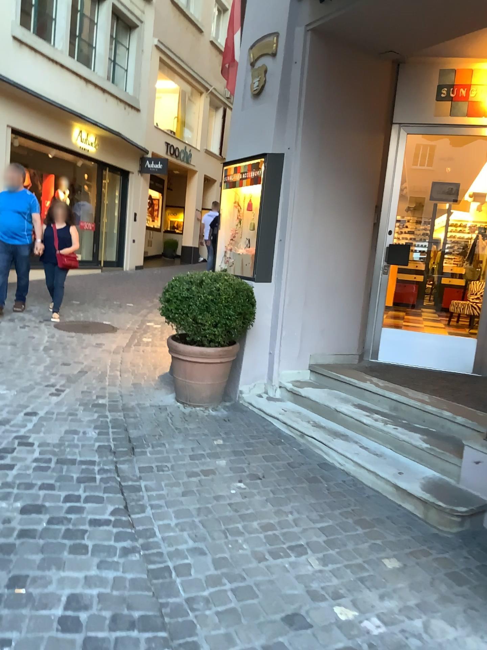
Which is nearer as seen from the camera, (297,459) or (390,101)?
(297,459)

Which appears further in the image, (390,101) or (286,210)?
(390,101)

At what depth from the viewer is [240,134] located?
14.6 ft

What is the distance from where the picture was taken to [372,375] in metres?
4.22

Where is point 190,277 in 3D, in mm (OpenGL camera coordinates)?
(-388, 305, -4016)

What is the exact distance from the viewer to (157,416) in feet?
12.4

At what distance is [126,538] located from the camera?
227cm

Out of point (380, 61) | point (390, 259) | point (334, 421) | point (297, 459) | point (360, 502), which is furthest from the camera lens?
point (390, 259)

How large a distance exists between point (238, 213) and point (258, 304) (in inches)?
32.7

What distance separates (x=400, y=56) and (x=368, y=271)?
1.79m

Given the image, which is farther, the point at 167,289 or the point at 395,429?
the point at 167,289

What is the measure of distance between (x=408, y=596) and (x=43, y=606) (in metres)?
1.34

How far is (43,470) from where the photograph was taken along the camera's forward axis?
2.79m

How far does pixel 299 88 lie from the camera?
4.01 m

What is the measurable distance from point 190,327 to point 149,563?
78.5 inches

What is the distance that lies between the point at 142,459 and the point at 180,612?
1254mm

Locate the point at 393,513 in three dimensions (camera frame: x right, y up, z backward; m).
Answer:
(0.76, -0.98, -2.72)

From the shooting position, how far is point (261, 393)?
4.22 meters

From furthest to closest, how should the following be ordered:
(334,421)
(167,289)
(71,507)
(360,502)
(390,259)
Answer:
(390,259) → (167,289) → (334,421) → (360,502) → (71,507)

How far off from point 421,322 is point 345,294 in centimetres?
84

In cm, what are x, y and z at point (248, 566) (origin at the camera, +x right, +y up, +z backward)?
(2, -100, -218)

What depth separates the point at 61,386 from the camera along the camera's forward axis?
13.6ft

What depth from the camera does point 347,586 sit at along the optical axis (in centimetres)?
211
